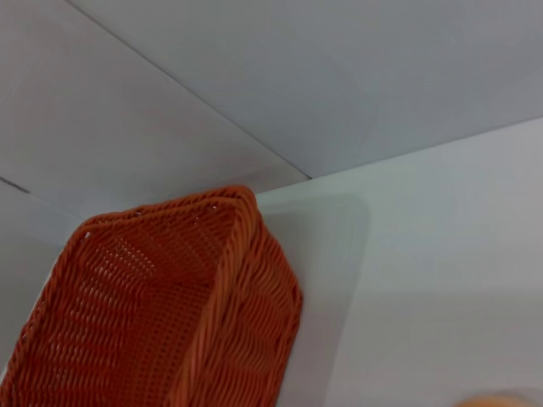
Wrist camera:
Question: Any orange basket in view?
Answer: Yes

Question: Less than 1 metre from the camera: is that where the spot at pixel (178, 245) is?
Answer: Yes

